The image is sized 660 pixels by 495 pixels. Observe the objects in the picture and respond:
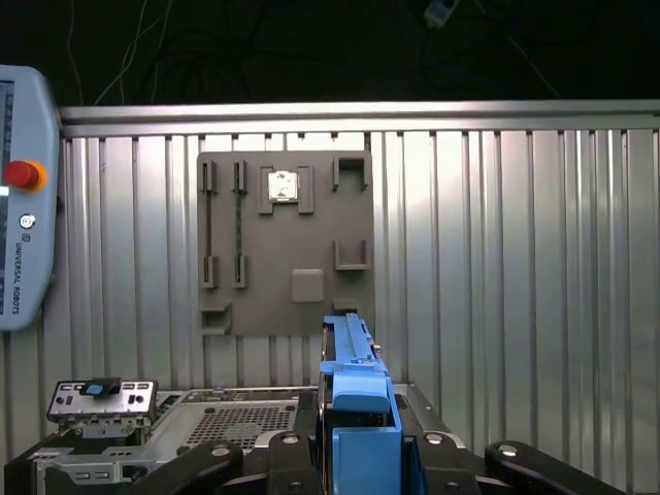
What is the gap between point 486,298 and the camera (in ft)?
1.63

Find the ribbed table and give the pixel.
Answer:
(515, 259)

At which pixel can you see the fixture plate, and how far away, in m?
[277,259], 0.481 m

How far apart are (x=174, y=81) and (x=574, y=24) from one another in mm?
1323

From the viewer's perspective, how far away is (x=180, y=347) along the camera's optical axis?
0.49 metres

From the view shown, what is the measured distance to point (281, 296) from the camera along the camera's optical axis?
0.48 metres

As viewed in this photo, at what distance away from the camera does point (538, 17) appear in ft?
4.33

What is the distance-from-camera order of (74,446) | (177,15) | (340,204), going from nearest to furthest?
(74,446) → (340,204) → (177,15)

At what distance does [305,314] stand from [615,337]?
38.4 centimetres

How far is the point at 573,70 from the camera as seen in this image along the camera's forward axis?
4.356 feet

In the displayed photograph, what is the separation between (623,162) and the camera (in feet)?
1.64

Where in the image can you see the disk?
(367, 459)

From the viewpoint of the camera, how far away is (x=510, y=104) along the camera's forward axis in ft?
1.61

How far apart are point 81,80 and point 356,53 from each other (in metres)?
0.90

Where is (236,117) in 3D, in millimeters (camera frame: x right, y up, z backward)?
(-113, 164, -490)

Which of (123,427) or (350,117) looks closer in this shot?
(123,427)

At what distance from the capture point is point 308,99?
1.32m

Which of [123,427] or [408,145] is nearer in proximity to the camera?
[123,427]

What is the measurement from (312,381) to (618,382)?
378 mm

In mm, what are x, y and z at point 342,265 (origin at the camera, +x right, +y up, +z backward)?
(14, -14, -446)
